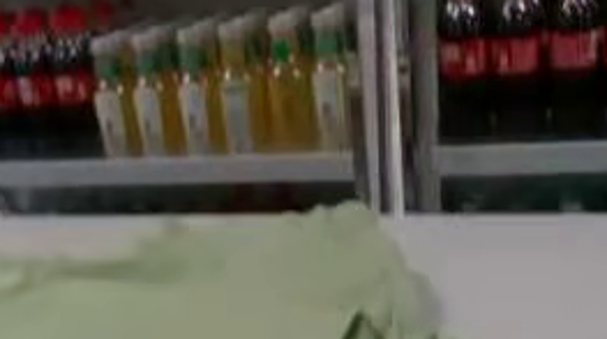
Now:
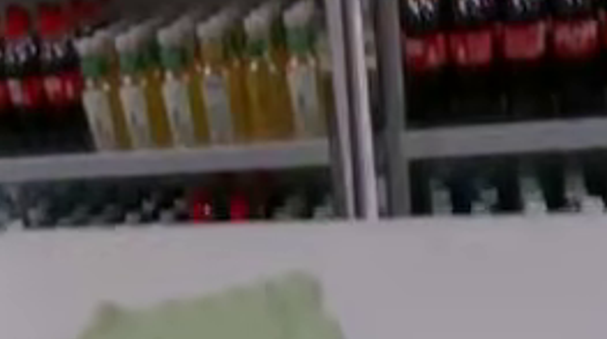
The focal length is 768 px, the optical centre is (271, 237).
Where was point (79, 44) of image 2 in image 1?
[94, 43]
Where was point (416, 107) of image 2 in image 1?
[451, 121]
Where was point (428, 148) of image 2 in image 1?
[462, 166]
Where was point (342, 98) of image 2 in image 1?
[372, 106]
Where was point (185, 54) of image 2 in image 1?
[205, 56]
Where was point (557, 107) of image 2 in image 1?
out of view
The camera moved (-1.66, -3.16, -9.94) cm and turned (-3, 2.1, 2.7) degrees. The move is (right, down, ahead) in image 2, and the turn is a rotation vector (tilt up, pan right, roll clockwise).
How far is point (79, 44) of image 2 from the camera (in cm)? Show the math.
Match in image 1: (94, 43)
Lens distortion: small
Corrected for the turn = (94, 43) rotated by (3, -2.1, -2.7) degrees = (51, 7)
Shift in y = 7 - 44 = -37 px
Pixels from centre = 7 - 237 = -230 px
Depth = (focal length * move down - pixels from centre * move ahead) / shift = (768 * (-3.16) - (-230) * (-9.94)) / (-37) = (-2426.88 - 2286.2) / (-37) = -4713.08 / (-37) = 127.4 cm
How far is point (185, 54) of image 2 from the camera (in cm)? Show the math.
Match in image 1: (205, 56)
Lens distortion: small
Corrected for the turn = (205, 56) rotated by (3, -2.1, -2.7) degrees = (166, 16)
Shift in y = 16 - 54 = -38 px
Pixels from centre = 16 - 237 = -221 px
Depth = (focal length * move down - pixels from centre * move ahead) / shift = (768 * (-3.16) - (-221) * (-9.94)) / (-38) = (-2426.88 - 2196.74) / (-38) = -4623.62 / (-38) = 121.7 cm
